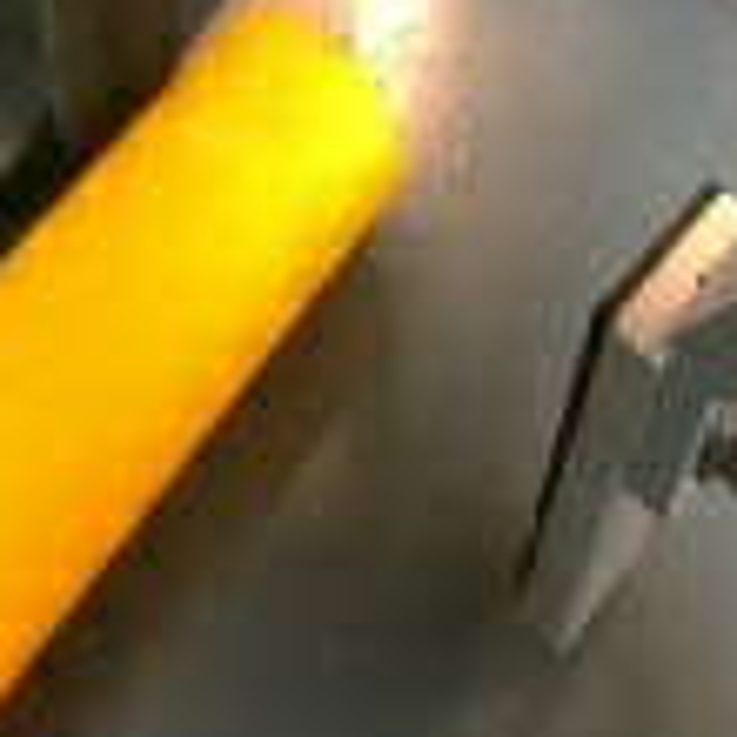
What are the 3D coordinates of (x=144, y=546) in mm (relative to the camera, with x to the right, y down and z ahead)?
(-30, 18, 139)

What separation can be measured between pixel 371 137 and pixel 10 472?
6.3 cm

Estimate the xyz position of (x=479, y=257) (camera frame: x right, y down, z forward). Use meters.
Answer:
(0.017, -0.012, 0.168)

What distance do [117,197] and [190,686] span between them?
0.050m

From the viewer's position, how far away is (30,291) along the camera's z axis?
133 millimetres

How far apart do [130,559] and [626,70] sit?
4.29 inches

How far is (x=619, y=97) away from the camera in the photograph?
18.8 cm

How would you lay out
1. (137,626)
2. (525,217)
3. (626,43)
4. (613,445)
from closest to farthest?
(613,445) < (137,626) < (525,217) < (626,43)

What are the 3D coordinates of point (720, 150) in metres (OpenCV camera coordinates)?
(0.057, -0.026, 0.183)

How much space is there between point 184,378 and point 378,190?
0.038 metres

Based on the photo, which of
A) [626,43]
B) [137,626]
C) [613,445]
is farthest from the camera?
[626,43]

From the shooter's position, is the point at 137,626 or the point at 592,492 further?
the point at 137,626

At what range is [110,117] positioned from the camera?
16.5 centimetres

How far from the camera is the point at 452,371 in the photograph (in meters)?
0.157

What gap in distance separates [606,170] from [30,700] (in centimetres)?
11.1

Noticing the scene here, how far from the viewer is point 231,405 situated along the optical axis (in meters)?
0.149

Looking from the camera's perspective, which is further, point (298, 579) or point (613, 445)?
point (298, 579)

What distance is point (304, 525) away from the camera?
14.2 cm

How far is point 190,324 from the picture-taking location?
5.30 inches

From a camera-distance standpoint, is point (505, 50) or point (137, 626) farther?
point (505, 50)

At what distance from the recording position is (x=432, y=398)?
15.4cm

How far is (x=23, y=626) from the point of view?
0.118 m

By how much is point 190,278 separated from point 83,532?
0.029 meters
